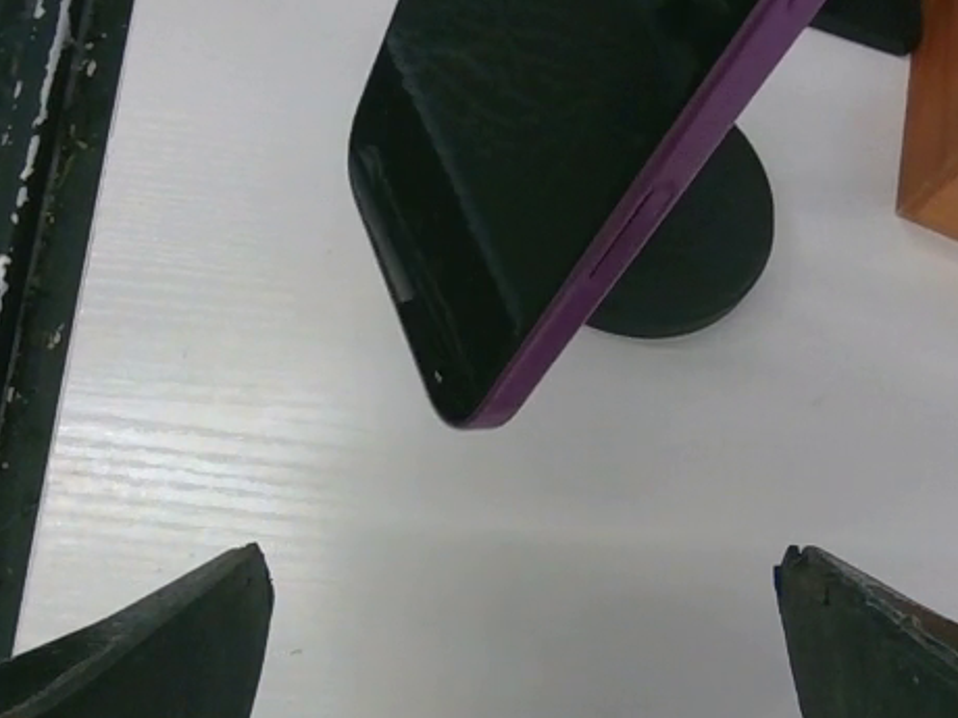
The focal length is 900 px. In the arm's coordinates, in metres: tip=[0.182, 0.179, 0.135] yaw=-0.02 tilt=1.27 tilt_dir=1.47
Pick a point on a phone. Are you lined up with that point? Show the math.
Phone: pixel (565, 78)
Spot straight below the gripper: (410, 672)
Error right in the image ≈ -0.010 m (measured in the arm's xy plane; from this camera angle, the point appears right of the landing spot)
Error up in the image ≈ 0.050 m
Image right, in the arm's axes = (cos(yaw), sin(yaw)) = (cos(-0.02), sin(-0.02)) = (1.000, -0.020)
Image up, in the arm's axes = (-sin(yaw), cos(yaw)) = (0.020, 1.000)
Move = error right × image right + error up × image up = -0.010 × (1.000, -0.020) + 0.050 × (0.020, 1.000) = (-0.009, 0.050) m
Goal = tip + move = (0.182, 0.179) + (-0.009, 0.050) = (0.173, 0.229) m
Distance to move = √((-0.009)² + 0.050²) = 0.051 m
Lined up (within 0.02 m)? 0.051 ≥ 0.02, so no
